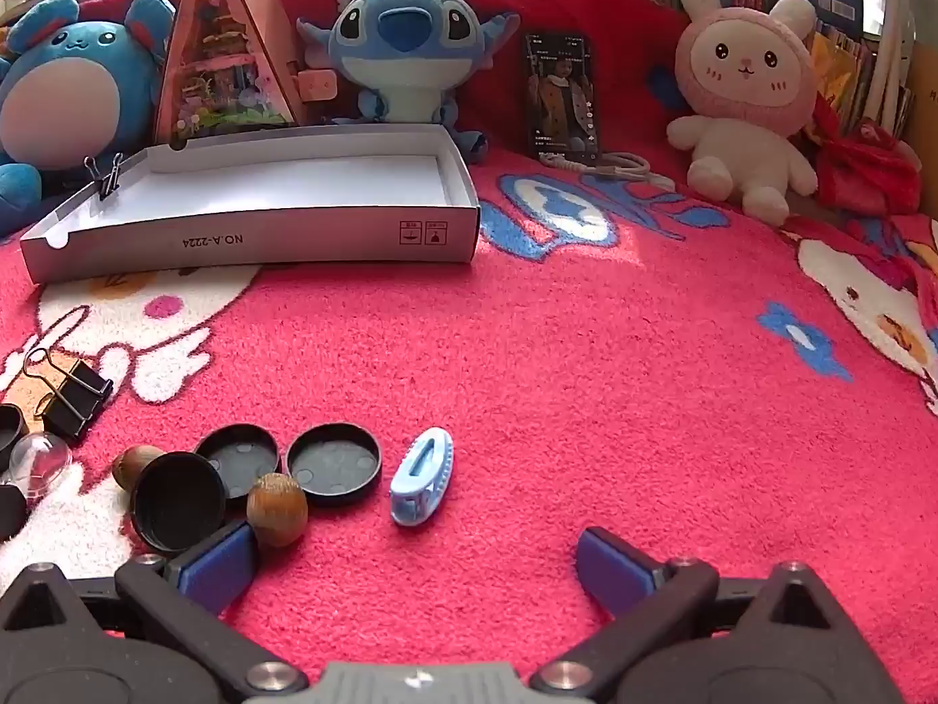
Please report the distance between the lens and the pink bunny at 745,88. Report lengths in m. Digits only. 0.355
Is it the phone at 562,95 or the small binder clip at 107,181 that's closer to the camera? small binder clip
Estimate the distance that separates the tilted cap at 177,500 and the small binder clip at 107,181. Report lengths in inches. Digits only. 13.8
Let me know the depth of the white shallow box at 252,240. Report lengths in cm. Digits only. 26.3
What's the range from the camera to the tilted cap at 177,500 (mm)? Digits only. 148
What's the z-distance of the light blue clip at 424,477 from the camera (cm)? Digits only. 15.8
